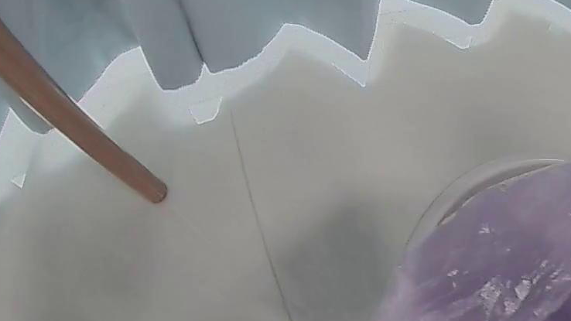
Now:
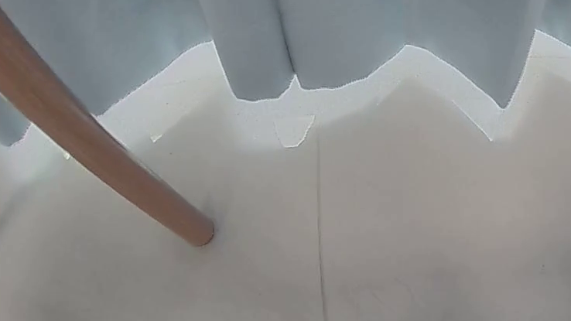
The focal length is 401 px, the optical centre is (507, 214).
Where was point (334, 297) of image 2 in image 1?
[264, 217]
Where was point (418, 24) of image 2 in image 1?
[291, 6]
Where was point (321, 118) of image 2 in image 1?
[229, 93]
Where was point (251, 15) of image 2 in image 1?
[168, 26]
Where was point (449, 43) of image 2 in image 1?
[317, 17]
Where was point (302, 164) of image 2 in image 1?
[221, 129]
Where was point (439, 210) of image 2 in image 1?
[329, 142]
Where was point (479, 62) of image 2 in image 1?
[339, 28]
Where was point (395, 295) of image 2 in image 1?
[308, 206]
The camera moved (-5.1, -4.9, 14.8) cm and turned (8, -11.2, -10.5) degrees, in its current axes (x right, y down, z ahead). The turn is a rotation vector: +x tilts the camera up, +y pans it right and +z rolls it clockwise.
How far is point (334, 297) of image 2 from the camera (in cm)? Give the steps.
In image 1: (264, 217)
Lens distortion: too large to triangulate
Estimated depth ~ 32.3 cm
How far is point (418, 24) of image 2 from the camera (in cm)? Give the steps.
In image 1: (291, 6)
Lens distortion: too large to triangulate
Estimated depth ~ 39.4 cm
